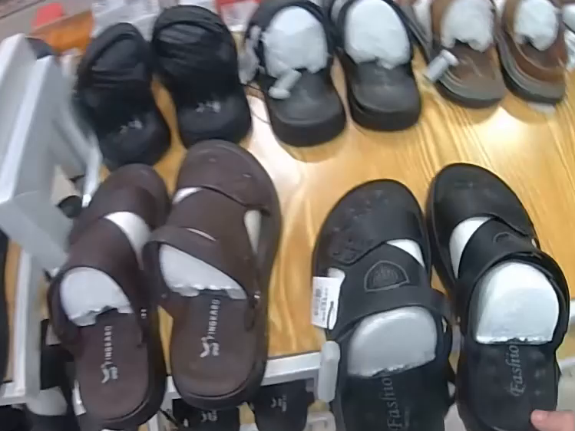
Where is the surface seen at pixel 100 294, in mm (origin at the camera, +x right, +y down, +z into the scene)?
(-163, 63, 385)

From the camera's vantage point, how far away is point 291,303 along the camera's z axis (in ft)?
1.424

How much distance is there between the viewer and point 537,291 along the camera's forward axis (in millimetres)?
318

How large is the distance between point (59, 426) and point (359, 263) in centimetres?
59.7

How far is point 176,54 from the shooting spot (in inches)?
22.61

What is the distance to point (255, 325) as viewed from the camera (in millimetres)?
384

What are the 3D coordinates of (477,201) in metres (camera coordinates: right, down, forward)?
(0.181, -0.017, 0.430)

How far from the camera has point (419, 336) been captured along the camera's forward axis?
1.059 feet

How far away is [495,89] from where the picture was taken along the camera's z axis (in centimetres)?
51.5

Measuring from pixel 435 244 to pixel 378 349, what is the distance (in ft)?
0.457

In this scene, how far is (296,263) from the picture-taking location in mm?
453

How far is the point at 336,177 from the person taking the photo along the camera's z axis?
0.500 metres

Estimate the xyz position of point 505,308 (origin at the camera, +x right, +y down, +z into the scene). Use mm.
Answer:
(165, 67, 326)

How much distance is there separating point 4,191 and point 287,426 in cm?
55.6

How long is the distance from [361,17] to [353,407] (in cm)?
41.8

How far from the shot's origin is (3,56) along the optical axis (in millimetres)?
410
